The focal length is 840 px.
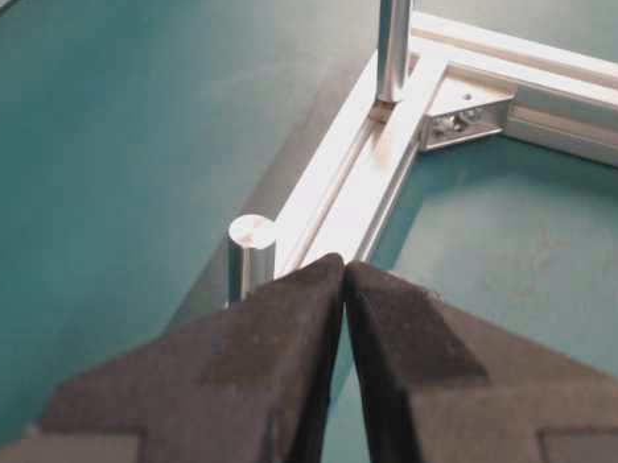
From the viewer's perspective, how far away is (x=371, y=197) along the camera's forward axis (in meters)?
0.305

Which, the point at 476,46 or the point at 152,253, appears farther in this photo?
the point at 476,46

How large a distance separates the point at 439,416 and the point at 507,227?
264 millimetres

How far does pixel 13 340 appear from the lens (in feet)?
0.925

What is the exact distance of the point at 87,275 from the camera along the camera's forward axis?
30.3cm

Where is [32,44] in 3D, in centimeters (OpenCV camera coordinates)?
(-13.0, -8.8, 39.9)

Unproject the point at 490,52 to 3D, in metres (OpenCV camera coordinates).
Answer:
(0.079, -0.078, 0.364)

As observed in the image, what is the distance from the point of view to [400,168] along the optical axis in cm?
32.5

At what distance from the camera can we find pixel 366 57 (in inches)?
15.88

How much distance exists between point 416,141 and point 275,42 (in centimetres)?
10.5

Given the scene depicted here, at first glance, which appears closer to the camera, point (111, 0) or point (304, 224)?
point (304, 224)

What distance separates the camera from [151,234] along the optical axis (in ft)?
1.045

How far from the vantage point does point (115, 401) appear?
3.13 inches

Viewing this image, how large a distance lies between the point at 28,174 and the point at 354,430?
0.555 feet

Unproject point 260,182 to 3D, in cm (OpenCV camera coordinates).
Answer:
(-1.9, -2.0, 34.0)

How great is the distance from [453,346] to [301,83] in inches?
12.07

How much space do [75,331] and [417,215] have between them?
137 mm

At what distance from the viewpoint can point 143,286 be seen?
0.301 m

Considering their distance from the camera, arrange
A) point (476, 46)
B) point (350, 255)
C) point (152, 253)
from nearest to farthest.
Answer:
point (350, 255)
point (152, 253)
point (476, 46)

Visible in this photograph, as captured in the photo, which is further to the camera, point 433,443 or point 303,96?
point 303,96

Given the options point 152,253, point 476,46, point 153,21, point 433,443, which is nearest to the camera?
point 433,443

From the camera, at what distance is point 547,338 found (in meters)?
0.293

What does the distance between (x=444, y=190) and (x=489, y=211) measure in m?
0.020
